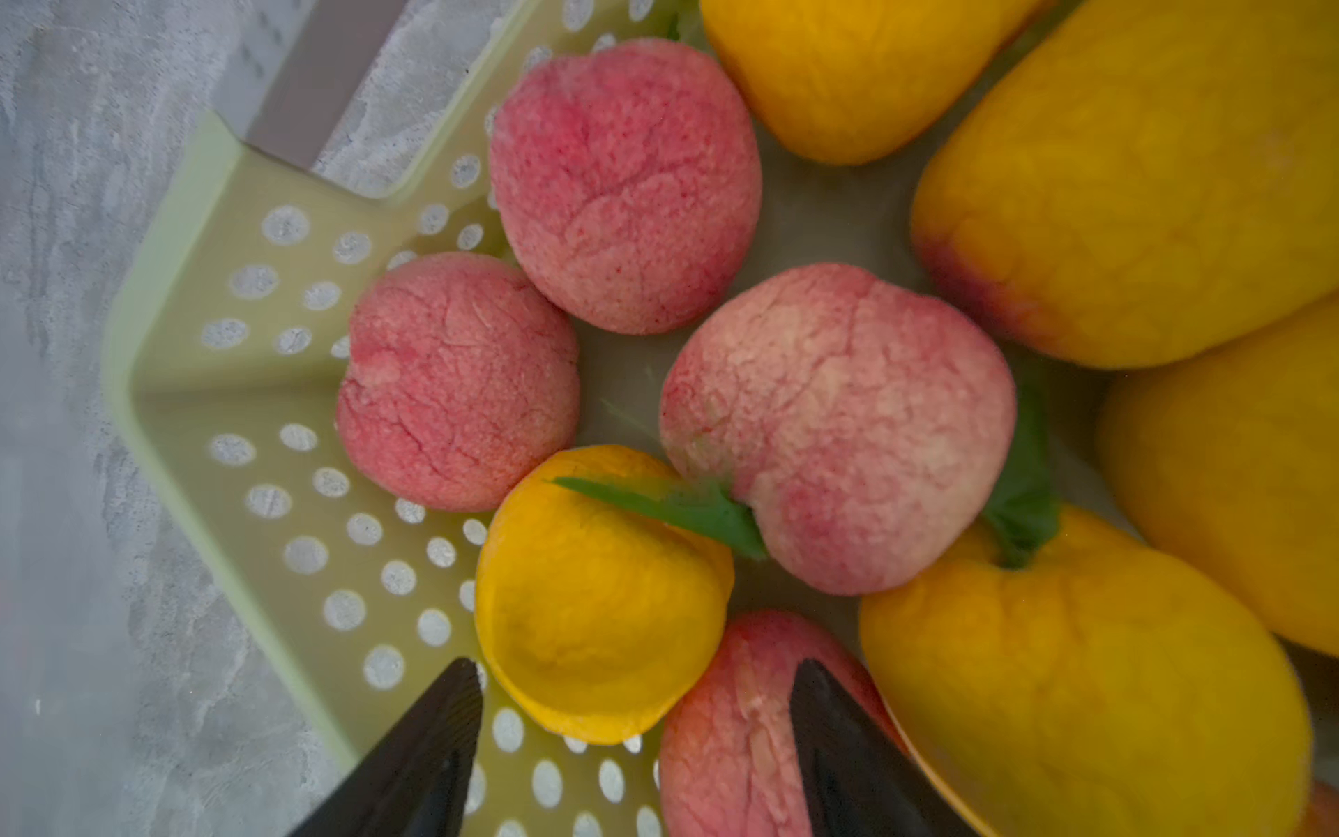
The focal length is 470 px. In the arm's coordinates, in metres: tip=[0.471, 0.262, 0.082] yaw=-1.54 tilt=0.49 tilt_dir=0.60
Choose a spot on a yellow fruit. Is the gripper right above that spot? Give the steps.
Yellow fruit: at (602, 593)
Spot straight below the gripper: (648, 673)
Offset right in the image ~ -0.010 m
Offset up in the image ~ 0.016 m
Image right, in the arm's axes = (cos(yaw), sin(yaw)) = (cos(-1.54), sin(-1.54)) = (0.031, -1.000)
Image up, in the arm's axes = (-sin(yaw), cos(yaw)) = (1.000, 0.031)
Move = offset right * image right + offset up * image up = -0.010 * (0.031, -1.000) + 0.016 * (1.000, 0.031) = (0.016, 0.010) m
Target = tip + move = (0.471, 0.262) + (0.016, 0.010) = (0.487, 0.272) m
Distance to move = sqrt(0.016**2 + 0.010**2) = 0.019 m
Lined up (within 0.02 m)? 0.019 < 0.02, so yes
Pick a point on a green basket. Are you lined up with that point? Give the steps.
Green basket: at (239, 377)
Spot straight below the gripper: (648, 673)
Offset right in the image ~ -0.101 m
Offset up in the image ~ 0.058 m
Image right, in the arm's axes = (cos(yaw), sin(yaw)) = (cos(-1.54), sin(-1.54)) = (0.031, -1.000)
Image up, in the arm's axes = (-sin(yaw), cos(yaw)) = (1.000, 0.031)
Move = offset right * image right + offset up * image up = -0.101 * (0.031, -1.000) + 0.058 * (1.000, 0.031) = (0.055, 0.103) m
Target = tip + move = (0.471, 0.262) + (0.055, 0.103) = (0.526, 0.365) m
Distance to move = sqrt(0.055**2 + 0.103**2) = 0.117 m
Lined up (within 0.02 m)? 0.117 >= 0.02, so no
